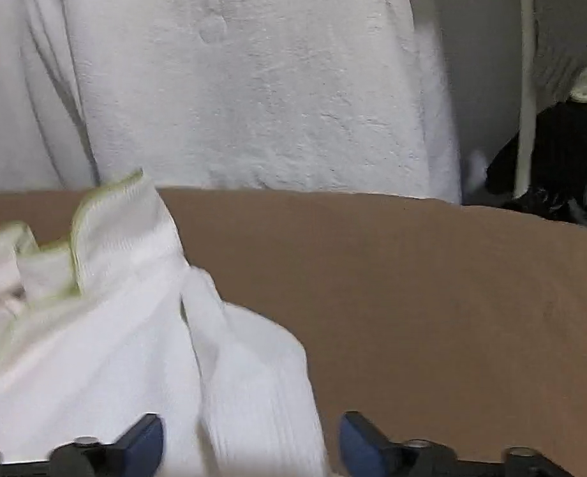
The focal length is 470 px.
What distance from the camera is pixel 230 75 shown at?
636 mm

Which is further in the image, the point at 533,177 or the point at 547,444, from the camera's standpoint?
the point at 533,177

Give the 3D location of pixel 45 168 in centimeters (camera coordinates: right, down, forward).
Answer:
(-48.2, -15.3, 84.1)

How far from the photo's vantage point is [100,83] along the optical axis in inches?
25.13

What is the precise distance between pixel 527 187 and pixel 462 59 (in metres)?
0.236

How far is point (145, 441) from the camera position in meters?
0.105

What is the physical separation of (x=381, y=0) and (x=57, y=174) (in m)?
0.652

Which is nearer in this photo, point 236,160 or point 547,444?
point 547,444

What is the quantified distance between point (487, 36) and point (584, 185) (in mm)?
281

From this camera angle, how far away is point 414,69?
2.033 feet

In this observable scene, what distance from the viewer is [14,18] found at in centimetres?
72.5

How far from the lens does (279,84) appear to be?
24.70 inches

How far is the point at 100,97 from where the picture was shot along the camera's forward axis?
0.645m

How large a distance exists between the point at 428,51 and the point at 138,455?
69.2cm

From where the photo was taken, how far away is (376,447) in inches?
3.81

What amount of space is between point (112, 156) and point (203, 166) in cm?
13.9

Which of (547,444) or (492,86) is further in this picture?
(492,86)

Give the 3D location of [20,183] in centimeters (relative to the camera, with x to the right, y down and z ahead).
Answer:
(-56.2, -13.4, 87.1)

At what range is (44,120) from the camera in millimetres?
770

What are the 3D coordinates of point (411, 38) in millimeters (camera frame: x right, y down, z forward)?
(168, -284, 611)

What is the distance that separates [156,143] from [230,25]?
8.03 inches
